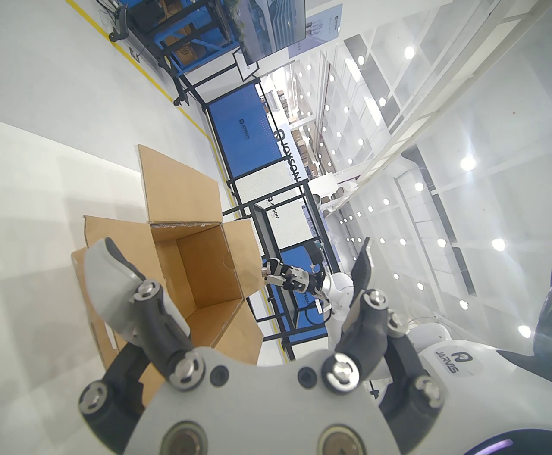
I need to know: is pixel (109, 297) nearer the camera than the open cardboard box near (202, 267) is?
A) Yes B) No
A
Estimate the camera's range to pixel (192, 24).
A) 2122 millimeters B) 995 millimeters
A
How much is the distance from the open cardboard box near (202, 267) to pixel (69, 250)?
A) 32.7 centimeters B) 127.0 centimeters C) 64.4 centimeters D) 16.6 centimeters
A
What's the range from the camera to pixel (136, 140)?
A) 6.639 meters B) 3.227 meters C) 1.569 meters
C
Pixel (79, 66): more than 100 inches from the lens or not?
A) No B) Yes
A
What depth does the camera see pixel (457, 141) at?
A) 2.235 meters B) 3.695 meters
B
